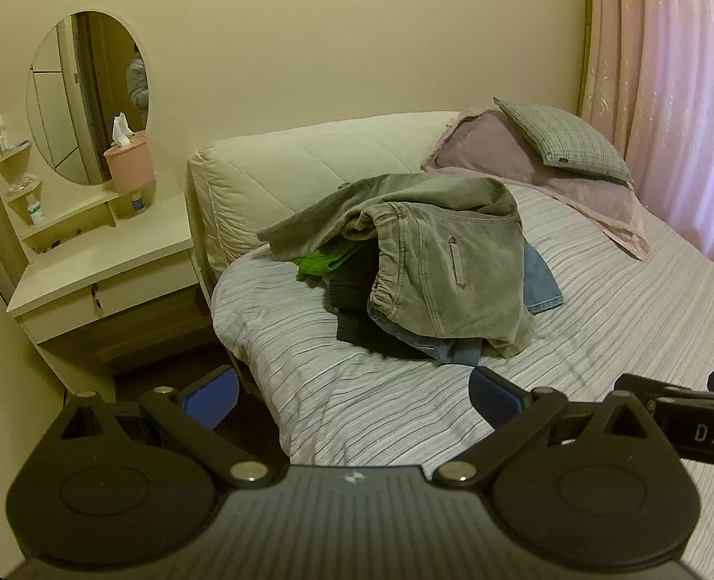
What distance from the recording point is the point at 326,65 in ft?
3.176

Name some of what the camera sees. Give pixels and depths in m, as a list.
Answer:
- elastic waistband [384, 294]: 0.546 m
- padded headboard [322, 170]: 0.982 m
- pillows [551, 156]: 0.863 m
- dark garment [356, 308]: 0.674 m
- vanity [98, 275]: 0.704 m
- bed [623, 323]: 0.647 m

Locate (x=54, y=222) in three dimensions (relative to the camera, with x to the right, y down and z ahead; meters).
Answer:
(-0.919, -0.205, 0.781)

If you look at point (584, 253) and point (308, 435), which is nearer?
point (308, 435)

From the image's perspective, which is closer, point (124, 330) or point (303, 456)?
point (303, 456)

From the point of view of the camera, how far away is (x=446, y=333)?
56.0 centimetres

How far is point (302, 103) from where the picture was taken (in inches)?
39.63

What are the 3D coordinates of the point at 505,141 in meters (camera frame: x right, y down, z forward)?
(0.481, -0.478, 1.015)

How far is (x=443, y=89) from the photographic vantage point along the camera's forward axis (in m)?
1.197

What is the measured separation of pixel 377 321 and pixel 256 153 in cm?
63.0

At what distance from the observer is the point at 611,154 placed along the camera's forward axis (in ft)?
2.902

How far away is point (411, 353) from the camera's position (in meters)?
0.626

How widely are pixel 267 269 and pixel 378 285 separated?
14.07 inches

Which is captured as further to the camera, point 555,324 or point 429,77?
point 429,77

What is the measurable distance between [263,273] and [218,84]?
0.588 m

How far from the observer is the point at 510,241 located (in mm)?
632

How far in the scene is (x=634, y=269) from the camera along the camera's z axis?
0.788m

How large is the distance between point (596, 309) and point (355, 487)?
0.791 metres
